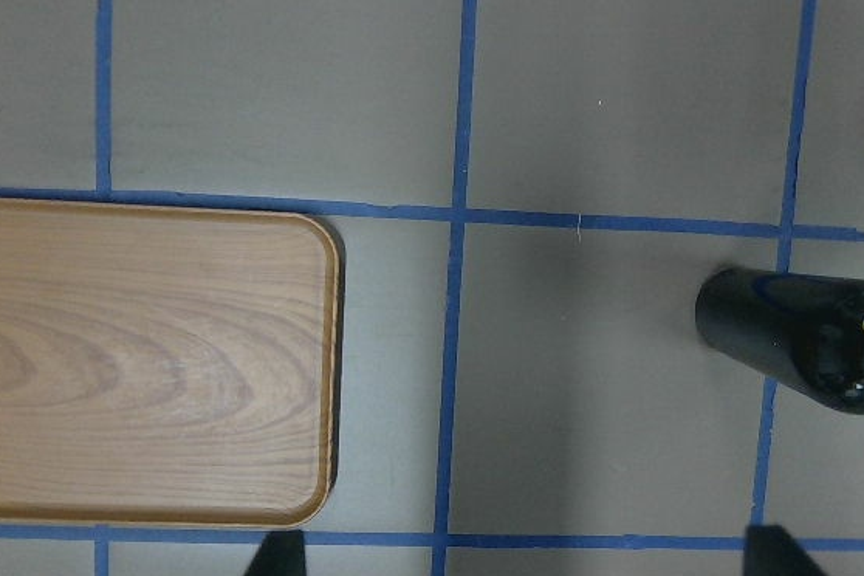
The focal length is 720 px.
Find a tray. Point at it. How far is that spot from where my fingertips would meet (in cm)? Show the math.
Where the fingertips would meet: pixel (519, 544), depth ≈ 16.0 cm
Tray: pixel (152, 346), depth ≈ 50.1 cm
Ahead = object depth - fingertip depth = 50.1 - 16.0 = 34.1 cm
Right of the fingertips ≈ -23.2 cm
Down from the fingertips ≈ -1.5 cm
Total distance = √(ahead² + right² + down²) = √(34.1² + (-23.2)² + (-1.5)²) = 41.3 cm
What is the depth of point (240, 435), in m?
0.512
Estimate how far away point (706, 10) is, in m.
0.507
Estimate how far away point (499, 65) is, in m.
0.501
